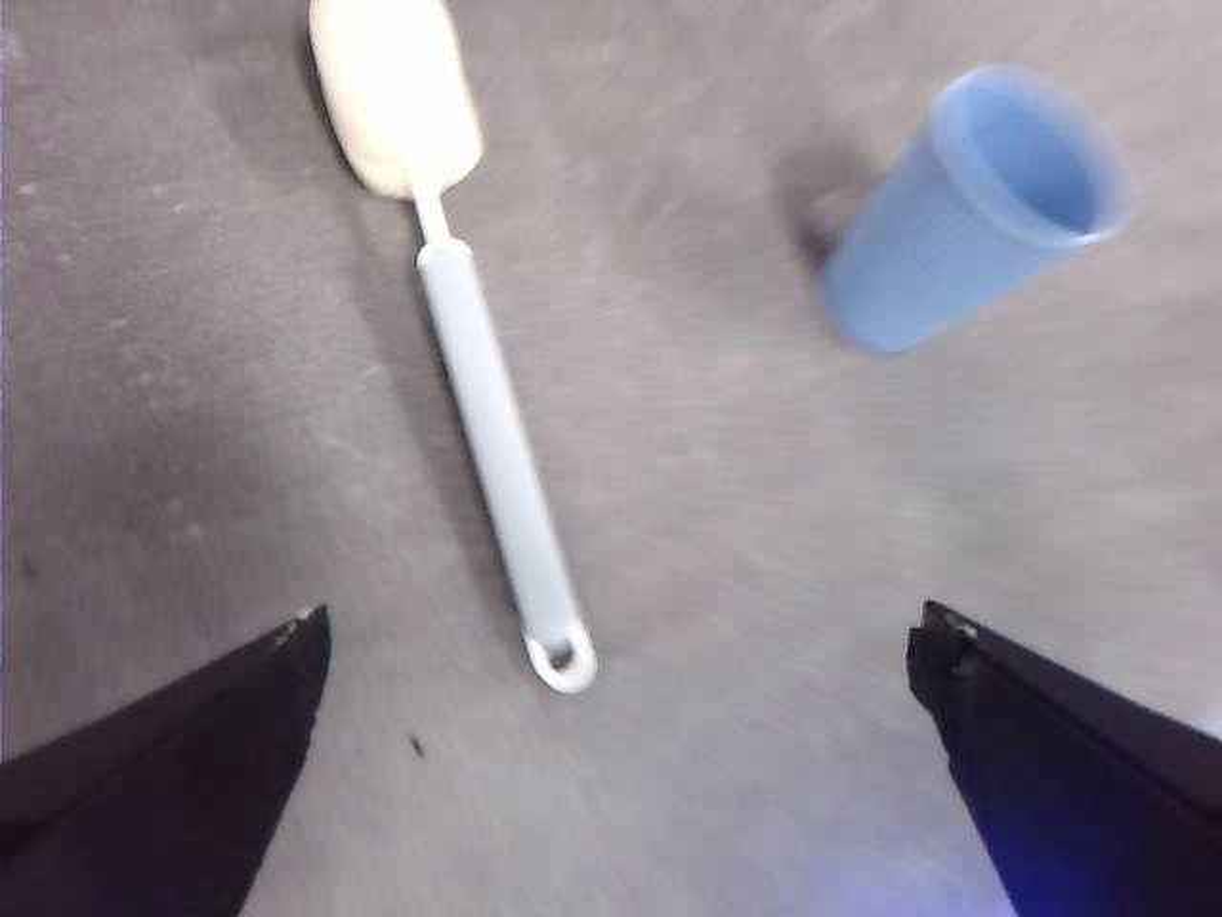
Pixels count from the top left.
Prompt: How long is the handle from one end to the other? Reply in plain English.
Response: Along its longest axis, the handle measures 17.2 cm.

Prompt: Determine the physical width of the handle. Reply in plain English.
Response: Measured across, the handle comes to 1.9 cm.

Prompt: Could you figure out which of the ribbed blue plastic cup and the handle is farther away? Reply in plain English.
Response: Comparing how far the ribbed blue plastic cup and the handle are from the camera, the farther is the ribbed blue plastic cup.

Prompt: Can you measure the ribbed blue plastic cup at <1007, 182> to the handle at <554, 631>? Reply in plain English.
Response: The direct distance between the ribbed blue plastic cup at <1007, 182> and the handle at <554, 631> works out to 26.8 cm.

